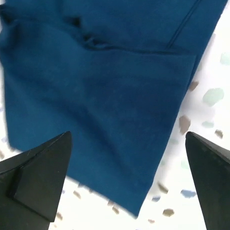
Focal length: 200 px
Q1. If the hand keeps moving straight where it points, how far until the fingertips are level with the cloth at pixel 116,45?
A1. approx. 8.1 centimeters

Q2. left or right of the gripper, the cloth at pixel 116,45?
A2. left

